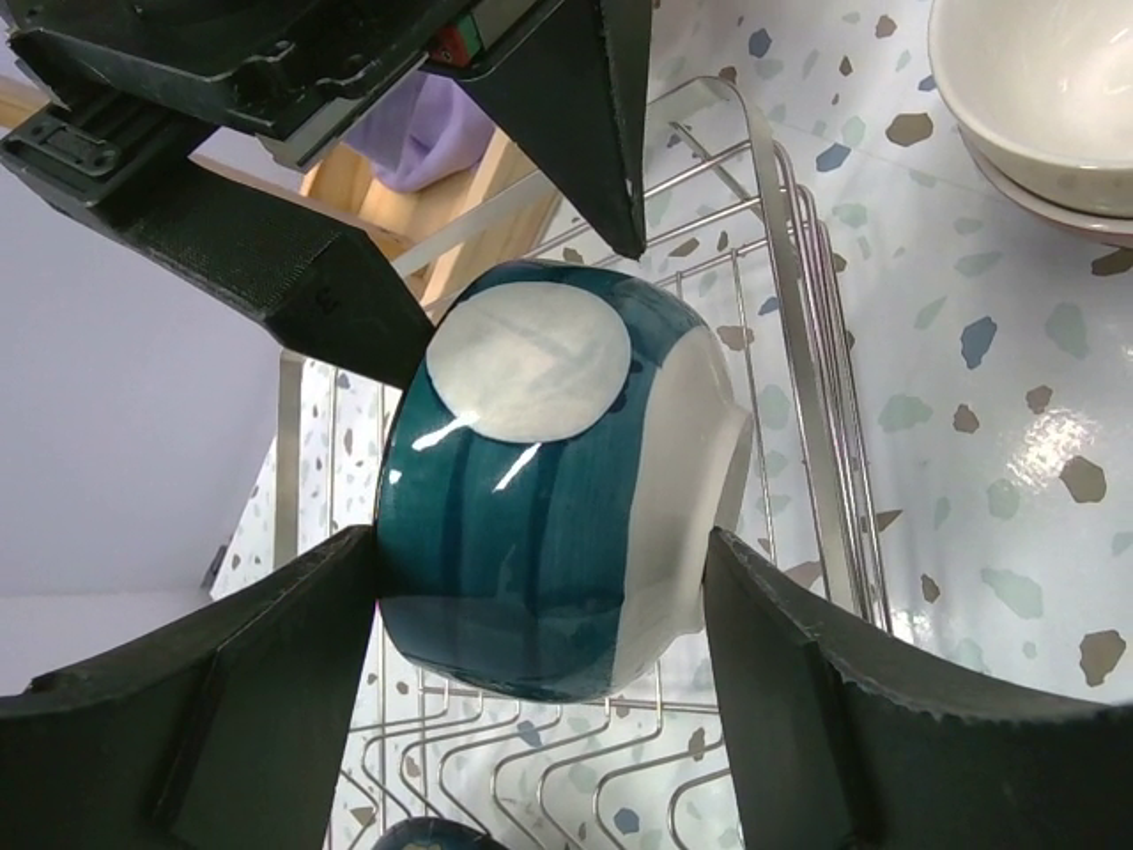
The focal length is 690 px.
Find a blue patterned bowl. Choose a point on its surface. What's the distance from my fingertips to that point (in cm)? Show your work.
Where the fingertips would meet: at (539, 544), depth ≈ 14.8 cm
Blue patterned bowl: at (569, 452), depth ≈ 13.3 cm
Forward = object depth - fingertip depth = 13.3 - 14.8 = -1.5 cm
Right of the fingertips ≈ 0.7 cm
Down from the fingertips ≈ -2.0 cm
Total distance = sqrt(forward^2 + right^2 + down^2) = sqrt((-1.5)^2 + 0.7^2 + (-2.0)^2) = 2.6 cm
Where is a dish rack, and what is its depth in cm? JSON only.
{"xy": [627, 769], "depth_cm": 33.8}
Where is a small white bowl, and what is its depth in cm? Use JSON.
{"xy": [1032, 75], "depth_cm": 20.5}
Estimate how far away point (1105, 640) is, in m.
0.222
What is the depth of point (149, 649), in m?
0.083
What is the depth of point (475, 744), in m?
0.412
